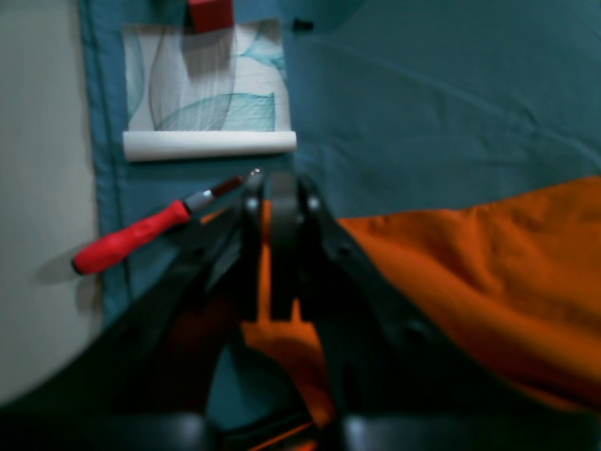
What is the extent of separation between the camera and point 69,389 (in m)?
0.050

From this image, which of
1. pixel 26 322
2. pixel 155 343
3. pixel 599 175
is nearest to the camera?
pixel 155 343

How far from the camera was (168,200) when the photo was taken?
0.769ft

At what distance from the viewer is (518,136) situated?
11.02 inches

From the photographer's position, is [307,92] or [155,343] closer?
[155,343]

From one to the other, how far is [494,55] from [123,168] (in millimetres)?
304

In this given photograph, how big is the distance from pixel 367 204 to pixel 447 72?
127 millimetres

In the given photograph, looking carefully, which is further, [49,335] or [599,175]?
[599,175]

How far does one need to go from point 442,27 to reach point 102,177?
0.289 m

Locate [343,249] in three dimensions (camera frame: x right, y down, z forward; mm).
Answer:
(10, 6, 85)

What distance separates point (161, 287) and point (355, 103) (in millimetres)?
234

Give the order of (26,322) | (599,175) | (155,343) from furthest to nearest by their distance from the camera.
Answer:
1. (599,175)
2. (26,322)
3. (155,343)

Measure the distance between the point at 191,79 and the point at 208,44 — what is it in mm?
31

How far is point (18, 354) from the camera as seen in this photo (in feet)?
0.704

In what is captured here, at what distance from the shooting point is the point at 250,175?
0.246 metres

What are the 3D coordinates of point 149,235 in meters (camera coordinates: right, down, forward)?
(-0.101, 0.007, 0.220)

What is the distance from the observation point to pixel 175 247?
0.234 m

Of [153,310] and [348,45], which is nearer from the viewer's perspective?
[153,310]

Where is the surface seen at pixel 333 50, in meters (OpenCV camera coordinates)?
(0.026, -0.137, 0.269)

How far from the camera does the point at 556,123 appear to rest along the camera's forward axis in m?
0.285

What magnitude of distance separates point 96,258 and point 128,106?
0.364ft

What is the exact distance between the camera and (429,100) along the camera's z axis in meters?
0.274

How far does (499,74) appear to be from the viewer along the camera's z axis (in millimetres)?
285
